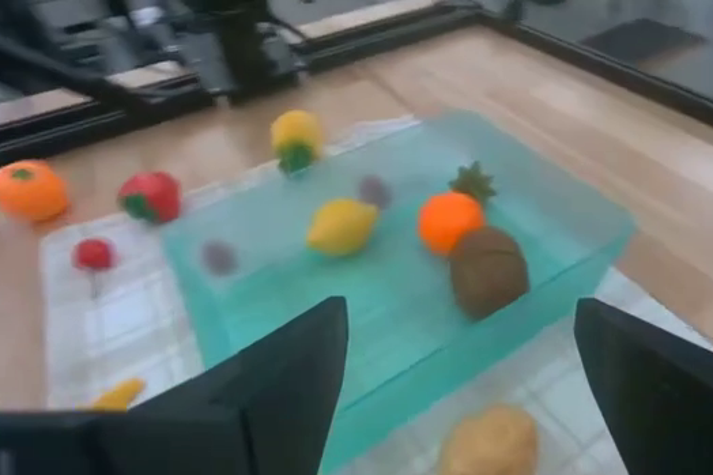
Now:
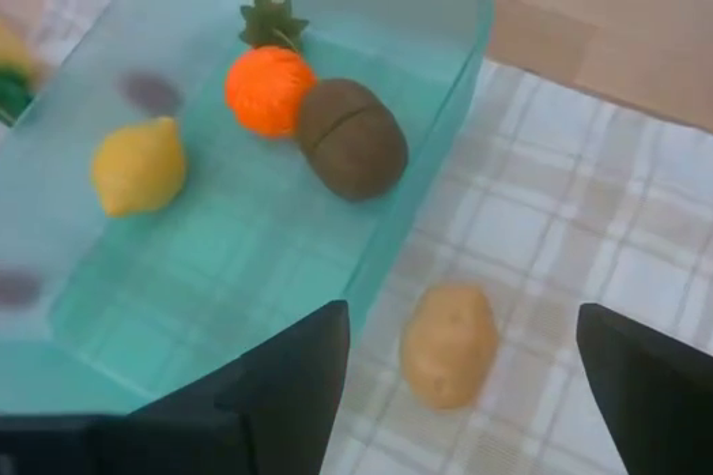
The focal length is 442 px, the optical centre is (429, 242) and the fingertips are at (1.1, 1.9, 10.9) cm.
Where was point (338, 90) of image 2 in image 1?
[495, 233]
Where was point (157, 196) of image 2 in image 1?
[340, 246]
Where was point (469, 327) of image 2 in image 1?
[509, 450]
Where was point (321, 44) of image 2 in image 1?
[498, 210]
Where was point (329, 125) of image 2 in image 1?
[477, 253]
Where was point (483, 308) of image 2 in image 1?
[530, 440]
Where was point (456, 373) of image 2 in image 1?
out of view
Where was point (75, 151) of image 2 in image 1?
[309, 203]
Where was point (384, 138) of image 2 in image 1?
[512, 279]
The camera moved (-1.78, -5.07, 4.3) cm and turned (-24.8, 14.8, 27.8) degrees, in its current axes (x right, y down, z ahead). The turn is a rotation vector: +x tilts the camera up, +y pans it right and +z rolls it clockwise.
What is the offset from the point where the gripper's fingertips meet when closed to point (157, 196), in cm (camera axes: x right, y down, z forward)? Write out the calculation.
Same point in image 1: (340, 246)
Lens distortion: small
Corrected for the turn = (340, 246) rotated by (24.8, -14.8, -27.8) degrees = (167, 123)
Parallax in y = 123 − 196 = -73 px
Pixels from centre = 123 − 242 = -119 px
Depth = (focal length × move down − pixels from centre × move ahead) / parallax = (442 × (-5.07) − (-119) × 4.3) / (-73) = (-2240.94 − (-511.7)) / (-73) = -1729.24 / (-73) = 23.7 cm
Right of the camera ≈ -14.8 cm
Down from the camera ≈ -2.5 cm
Offset = (right, down, depth) − fingertips = (-14.8, -2.5, 23.7) − (1.1, 1.9, 10.9) = (-15.9, -4.4, 12.8) cm
If I closed now, would that point be between the fingertips? no
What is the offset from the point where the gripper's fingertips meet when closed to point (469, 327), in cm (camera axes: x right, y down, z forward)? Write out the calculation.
Same point in image 1: (509, 450)
Lens distortion: small
Corrected for the turn = (509, 450) rotated by (24.8, -14.8, -27.8) degrees = (429, 221)
Parallax in y = 221 − 327 = -106 px
Pixels from centre = 221 − 242 = -21 px
Depth = (focal length × move down − pixels from centre × move ahead) / parallax = (442 × (-5.07) − (-21) × 4.3) / (-106) = (-2240.94 − (-90.3)) / (-106) = -2150.64 / (-106) = 20.3 cm
Right of the camera = (x − centre x) × depth / focal length = (469 − 429) × 20.3 / 442 = 1.8 cm
Down from the camera = (y − centre y) × depth / focal length = (327 − 242) × 20.3 / 442 = 3.9 cm
Offset = (right, down, depth) − fingertips = (1.8, 3.9, 20.3) − (1.1, 1.9, 10.9) = (0.7, 2.0, 9.4) cm
If I closed now, would that point be between the fingertips? no
